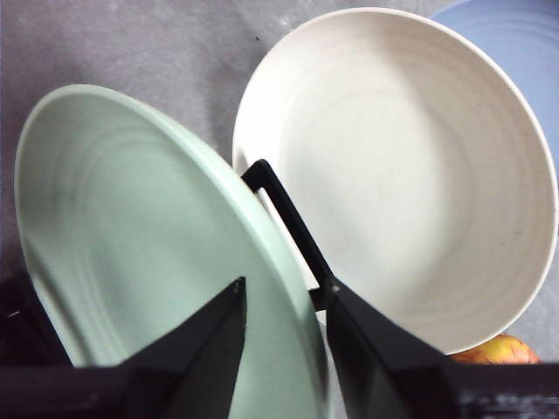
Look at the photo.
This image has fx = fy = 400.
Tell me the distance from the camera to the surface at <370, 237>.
It's about 0.256 metres away.

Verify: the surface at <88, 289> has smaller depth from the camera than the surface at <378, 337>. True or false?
False

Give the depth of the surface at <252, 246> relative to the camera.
About 0.131 metres from the camera.

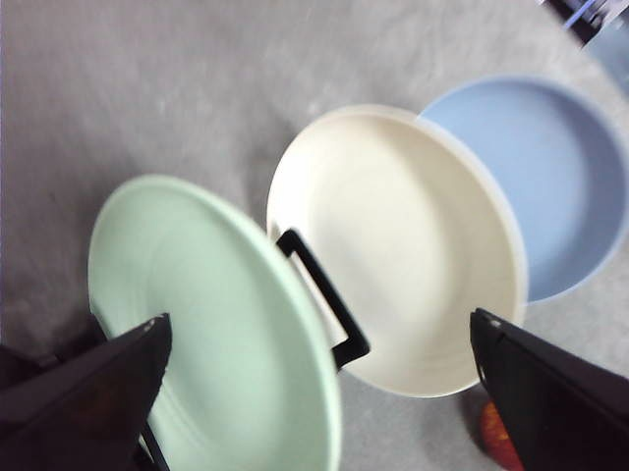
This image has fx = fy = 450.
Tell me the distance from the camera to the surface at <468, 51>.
It's about 0.629 metres away.

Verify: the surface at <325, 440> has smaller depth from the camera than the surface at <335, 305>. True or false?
True

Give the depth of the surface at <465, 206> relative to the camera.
About 0.261 metres from the camera.

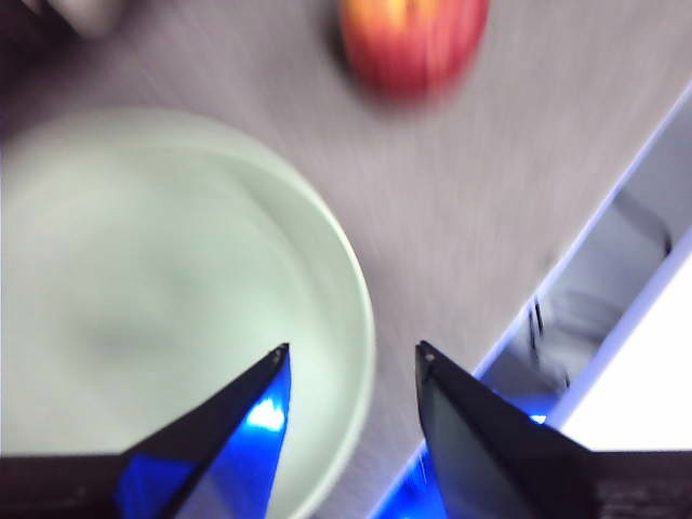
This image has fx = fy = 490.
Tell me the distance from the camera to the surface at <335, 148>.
It's about 0.269 metres away.

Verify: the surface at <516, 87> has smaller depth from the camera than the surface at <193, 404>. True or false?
False

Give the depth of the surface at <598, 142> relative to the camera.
About 0.282 metres from the camera.

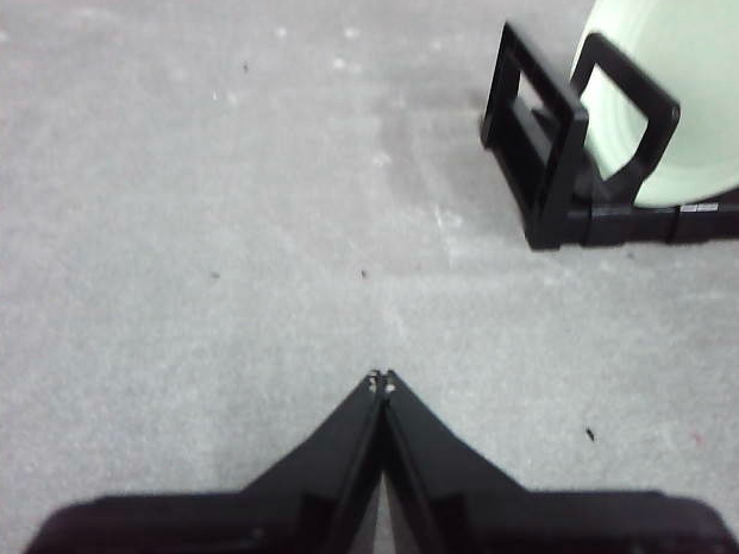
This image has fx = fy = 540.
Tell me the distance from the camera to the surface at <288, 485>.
It's about 0.080 metres away.

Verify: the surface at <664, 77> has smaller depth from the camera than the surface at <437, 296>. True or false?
False

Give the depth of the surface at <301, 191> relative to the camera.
About 0.322 metres from the camera.

